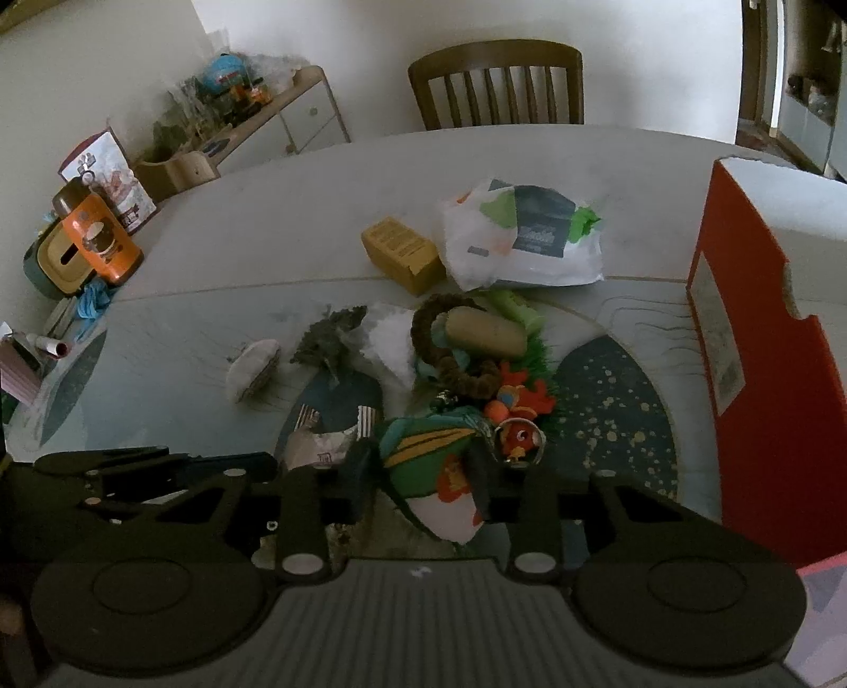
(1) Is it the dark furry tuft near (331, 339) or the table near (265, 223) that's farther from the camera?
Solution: table
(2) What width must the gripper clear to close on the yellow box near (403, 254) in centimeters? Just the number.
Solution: 4.3
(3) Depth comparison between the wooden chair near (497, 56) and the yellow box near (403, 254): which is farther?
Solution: wooden chair
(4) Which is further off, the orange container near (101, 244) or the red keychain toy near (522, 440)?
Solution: orange container
